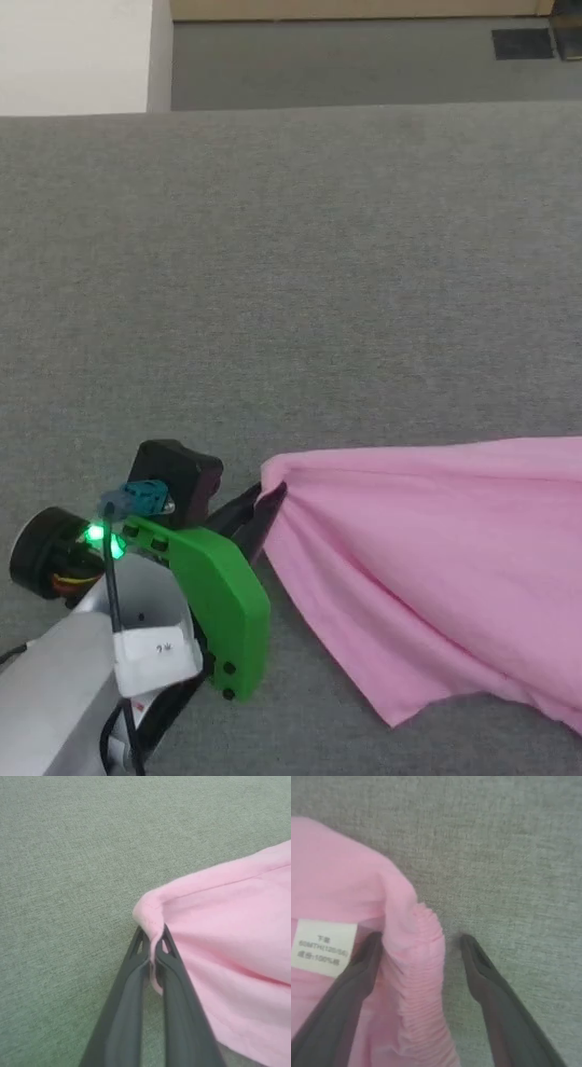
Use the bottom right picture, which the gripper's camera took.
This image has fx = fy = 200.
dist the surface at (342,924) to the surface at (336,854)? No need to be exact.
4 cm.
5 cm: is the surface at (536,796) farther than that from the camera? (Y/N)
Y.
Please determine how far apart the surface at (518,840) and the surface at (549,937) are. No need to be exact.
5 cm.
